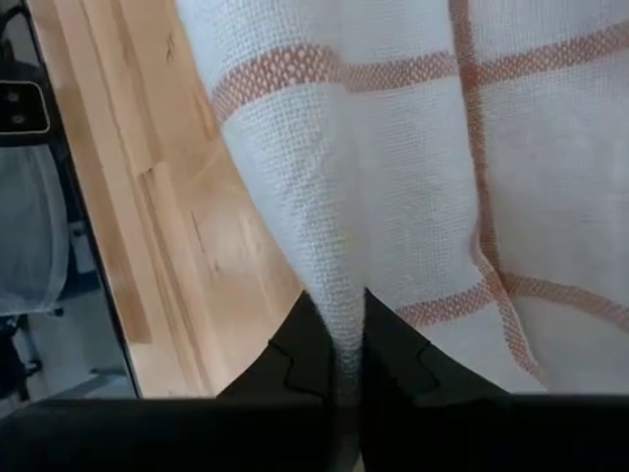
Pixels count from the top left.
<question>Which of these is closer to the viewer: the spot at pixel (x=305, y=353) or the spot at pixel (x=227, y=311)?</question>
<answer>spot at pixel (x=305, y=353)</answer>
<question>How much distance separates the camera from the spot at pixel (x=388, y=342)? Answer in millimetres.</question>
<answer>75</answer>
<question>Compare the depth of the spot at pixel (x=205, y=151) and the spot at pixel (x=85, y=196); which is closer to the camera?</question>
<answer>spot at pixel (x=205, y=151)</answer>
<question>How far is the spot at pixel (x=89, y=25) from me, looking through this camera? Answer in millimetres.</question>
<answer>284</answer>
